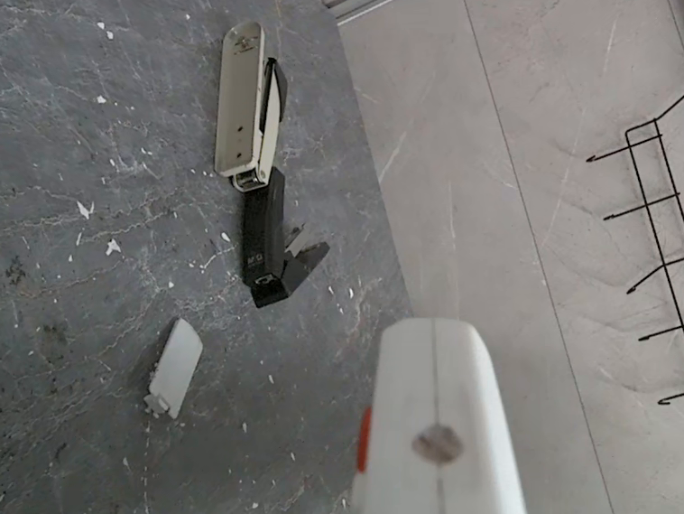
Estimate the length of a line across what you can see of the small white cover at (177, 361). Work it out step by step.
Physical size ≈ 5.9 cm
Endpoints: (157, 414), (191, 325)
Size in pixels = √((191 − 157)² + (414 − 325)²) = 95 px
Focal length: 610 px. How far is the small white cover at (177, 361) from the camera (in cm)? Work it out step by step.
Distance from the camera = focal length × physical size ÷ size in pixels = 610 × 5.9 ÷ 95 = 37.9 cm
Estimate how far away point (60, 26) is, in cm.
35.7
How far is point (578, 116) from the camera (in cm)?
82.3
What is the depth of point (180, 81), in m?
0.456
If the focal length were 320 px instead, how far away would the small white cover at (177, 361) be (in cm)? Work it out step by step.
Distance from the camera = focal length × physical size ÷ size in pixels = 320 × 5.9 ÷ 95 = 19.9 cm
